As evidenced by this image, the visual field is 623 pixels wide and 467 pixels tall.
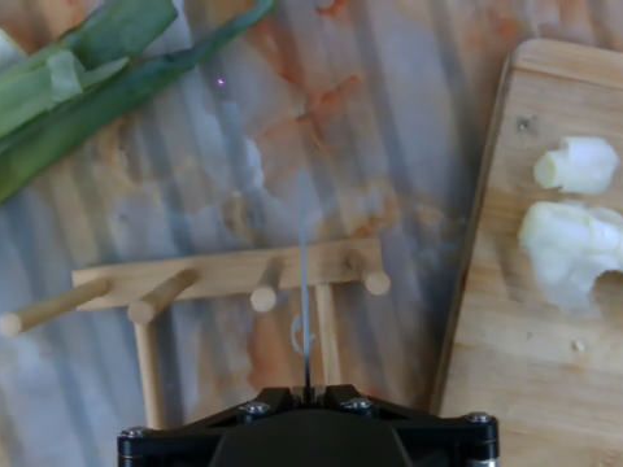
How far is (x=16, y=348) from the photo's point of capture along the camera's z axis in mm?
317

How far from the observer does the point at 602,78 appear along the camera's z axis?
0.961 feet

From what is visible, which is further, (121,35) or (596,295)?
(596,295)

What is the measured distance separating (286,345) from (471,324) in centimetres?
9.9

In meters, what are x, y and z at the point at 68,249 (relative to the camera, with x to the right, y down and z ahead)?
(-0.130, 0.009, 0.313)

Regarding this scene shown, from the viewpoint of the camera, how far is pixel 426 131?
1.020ft

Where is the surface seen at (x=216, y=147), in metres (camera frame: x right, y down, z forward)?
(-0.050, -0.045, 0.310)

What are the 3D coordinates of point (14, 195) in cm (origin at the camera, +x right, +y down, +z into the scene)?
(-15.6, -2.0, 31.1)

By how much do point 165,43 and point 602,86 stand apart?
222 millimetres

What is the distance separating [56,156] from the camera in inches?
11.77

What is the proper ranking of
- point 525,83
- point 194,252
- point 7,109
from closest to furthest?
point 7,109 → point 525,83 → point 194,252

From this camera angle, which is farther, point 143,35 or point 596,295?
point 596,295

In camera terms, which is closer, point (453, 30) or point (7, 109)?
point (7, 109)

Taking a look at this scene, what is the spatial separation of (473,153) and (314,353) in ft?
0.447

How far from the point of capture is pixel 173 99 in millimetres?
308

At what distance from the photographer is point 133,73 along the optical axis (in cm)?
29.1

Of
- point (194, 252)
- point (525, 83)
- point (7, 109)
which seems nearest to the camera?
point (7, 109)

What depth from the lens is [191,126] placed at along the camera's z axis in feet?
1.013

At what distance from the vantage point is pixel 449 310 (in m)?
0.319

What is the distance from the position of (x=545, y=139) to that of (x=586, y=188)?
3.2cm

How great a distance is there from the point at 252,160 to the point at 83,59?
0.094m

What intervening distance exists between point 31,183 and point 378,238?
0.608ft

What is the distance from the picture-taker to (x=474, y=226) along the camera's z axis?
305 millimetres
